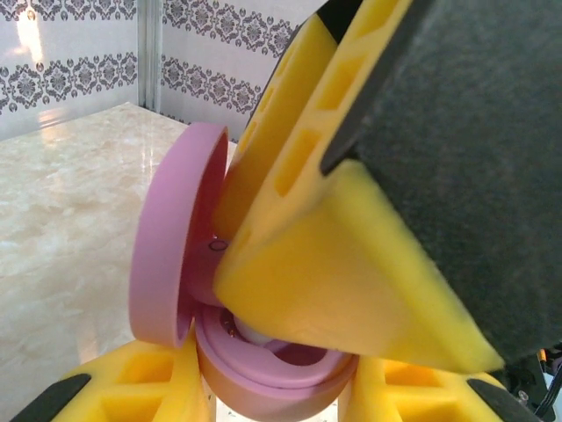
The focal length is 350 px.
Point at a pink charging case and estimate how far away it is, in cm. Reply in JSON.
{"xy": [277, 380], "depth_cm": 7.1}
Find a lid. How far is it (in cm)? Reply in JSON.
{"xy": [174, 229], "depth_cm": 5.9}
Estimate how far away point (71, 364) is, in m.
0.295
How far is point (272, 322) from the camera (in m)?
0.057
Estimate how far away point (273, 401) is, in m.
0.072
